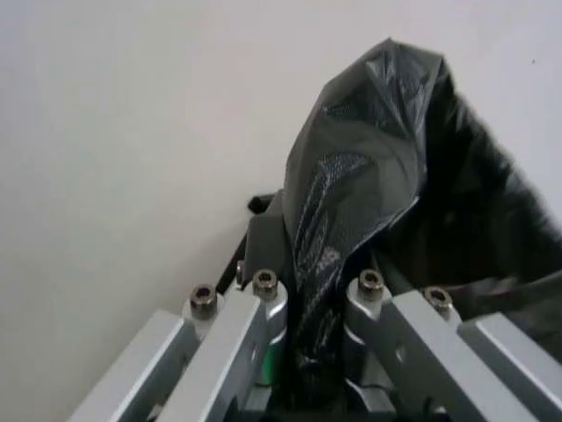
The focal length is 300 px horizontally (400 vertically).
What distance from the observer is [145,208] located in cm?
35.1

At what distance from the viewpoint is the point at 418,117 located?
113mm

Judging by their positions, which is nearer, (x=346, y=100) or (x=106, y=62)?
(x=346, y=100)

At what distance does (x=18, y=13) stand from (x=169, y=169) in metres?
0.168

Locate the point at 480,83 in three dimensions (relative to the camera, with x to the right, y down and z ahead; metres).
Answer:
(0.309, -0.148, 0.477)

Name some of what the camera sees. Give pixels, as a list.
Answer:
- bag [350, 198]

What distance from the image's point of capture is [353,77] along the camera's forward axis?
4.53 inches

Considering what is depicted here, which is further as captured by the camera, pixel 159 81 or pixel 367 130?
pixel 159 81

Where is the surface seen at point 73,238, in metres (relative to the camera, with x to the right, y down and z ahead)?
(-0.232, 0.023, 0.332)

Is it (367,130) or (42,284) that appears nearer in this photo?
(367,130)

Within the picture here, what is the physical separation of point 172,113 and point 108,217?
0.379ft

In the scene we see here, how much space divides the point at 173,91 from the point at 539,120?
611mm

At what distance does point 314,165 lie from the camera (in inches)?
4.19

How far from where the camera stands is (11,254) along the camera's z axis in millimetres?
315

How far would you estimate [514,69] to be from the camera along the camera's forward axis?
1.614 ft

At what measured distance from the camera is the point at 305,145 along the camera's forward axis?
11.1 cm

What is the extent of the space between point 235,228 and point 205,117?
113mm

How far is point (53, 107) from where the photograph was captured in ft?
0.965
